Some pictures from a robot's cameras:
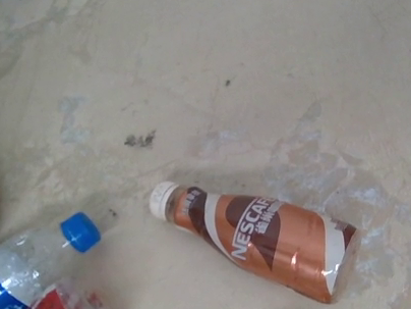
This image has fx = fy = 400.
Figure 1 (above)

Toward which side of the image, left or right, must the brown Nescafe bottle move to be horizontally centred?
left
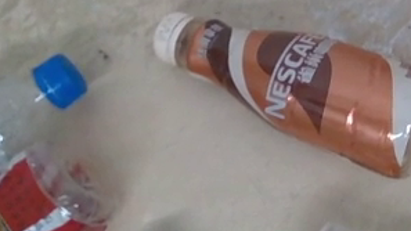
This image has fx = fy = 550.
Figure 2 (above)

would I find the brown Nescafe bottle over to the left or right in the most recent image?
right
